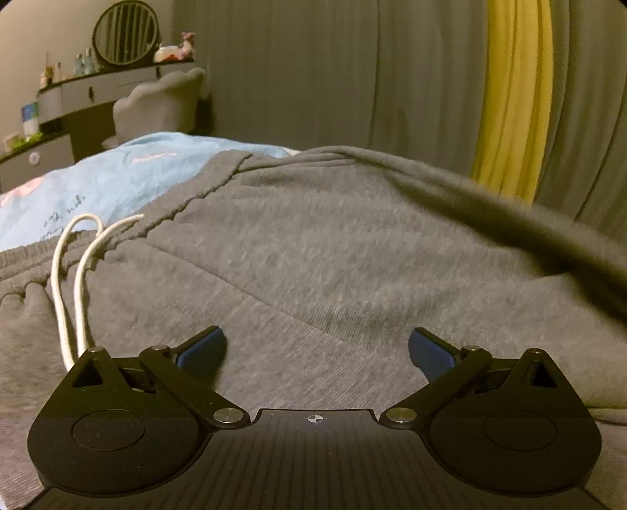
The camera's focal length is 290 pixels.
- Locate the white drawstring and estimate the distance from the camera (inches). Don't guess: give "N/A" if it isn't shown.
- column 73, row 298, 5.2 inches
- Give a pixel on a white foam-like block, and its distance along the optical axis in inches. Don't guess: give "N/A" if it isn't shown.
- N/A
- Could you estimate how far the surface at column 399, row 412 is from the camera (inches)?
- 2.5 inches
